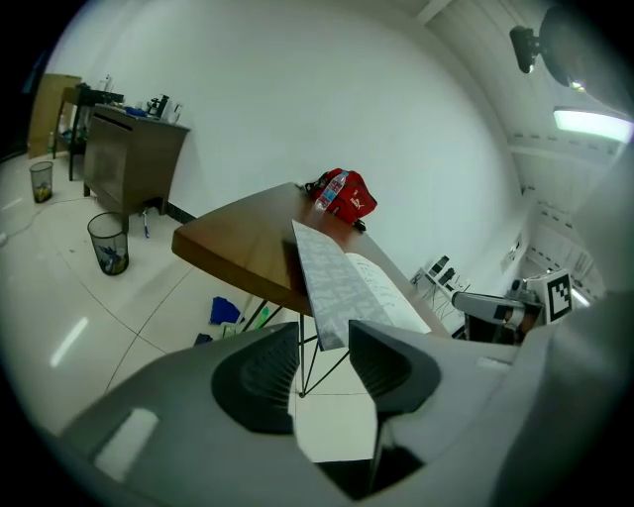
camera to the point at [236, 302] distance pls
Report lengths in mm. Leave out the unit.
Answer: 794
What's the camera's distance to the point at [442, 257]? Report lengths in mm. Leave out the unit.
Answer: 1236
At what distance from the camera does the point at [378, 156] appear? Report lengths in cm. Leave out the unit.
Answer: 88.8
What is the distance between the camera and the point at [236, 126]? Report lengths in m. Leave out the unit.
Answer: 0.738
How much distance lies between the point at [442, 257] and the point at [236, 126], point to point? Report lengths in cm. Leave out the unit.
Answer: 204.1
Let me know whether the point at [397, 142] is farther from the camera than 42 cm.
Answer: yes
